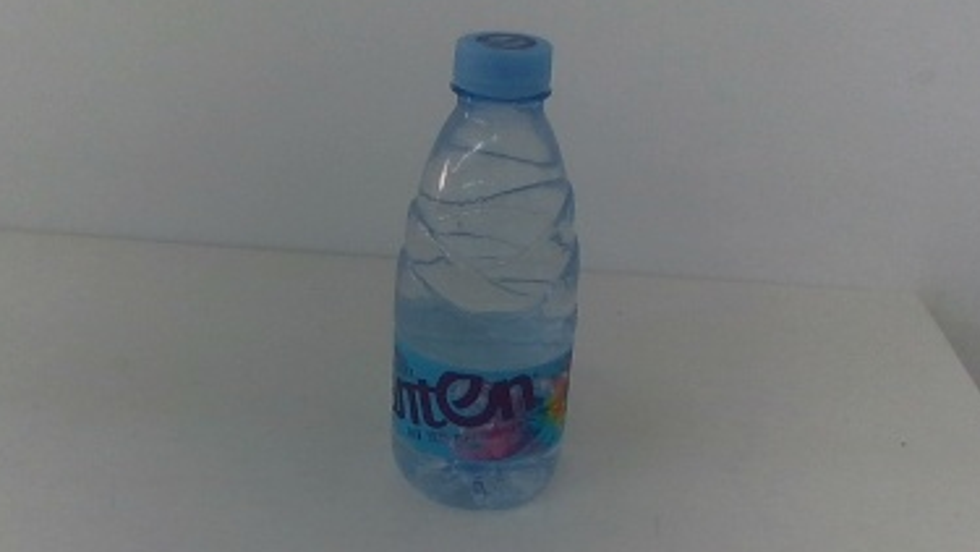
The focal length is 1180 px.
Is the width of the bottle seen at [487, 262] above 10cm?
No

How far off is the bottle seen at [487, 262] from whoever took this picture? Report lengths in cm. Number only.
39.2

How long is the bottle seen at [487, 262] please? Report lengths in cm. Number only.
16.5

